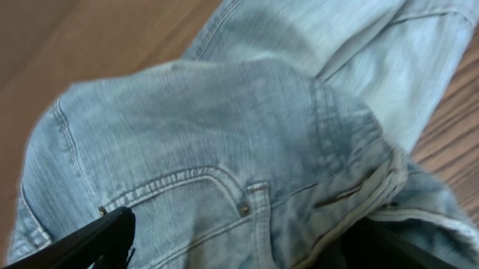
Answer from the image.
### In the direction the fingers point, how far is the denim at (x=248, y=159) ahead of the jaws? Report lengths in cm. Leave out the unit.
5.4

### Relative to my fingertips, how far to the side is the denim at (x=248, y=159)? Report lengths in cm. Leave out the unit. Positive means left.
-0.6

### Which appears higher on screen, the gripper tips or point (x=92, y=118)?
point (x=92, y=118)

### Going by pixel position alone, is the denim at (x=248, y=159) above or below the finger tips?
above

